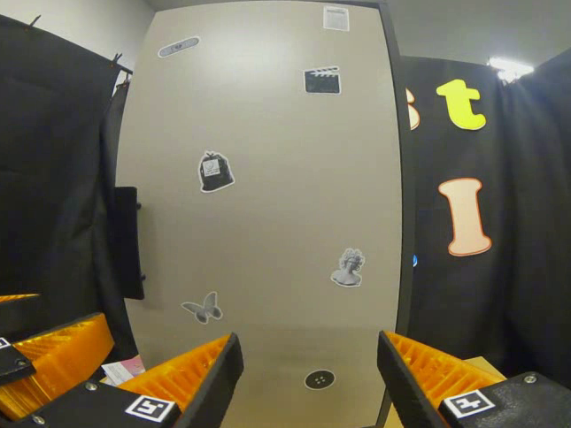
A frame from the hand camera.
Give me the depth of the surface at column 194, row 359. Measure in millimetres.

126

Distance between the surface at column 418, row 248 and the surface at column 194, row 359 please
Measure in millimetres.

826

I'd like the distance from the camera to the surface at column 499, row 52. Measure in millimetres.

994

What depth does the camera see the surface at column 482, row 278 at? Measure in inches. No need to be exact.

29

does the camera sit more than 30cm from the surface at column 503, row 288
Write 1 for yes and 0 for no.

1

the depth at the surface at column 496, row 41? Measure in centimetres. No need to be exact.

101

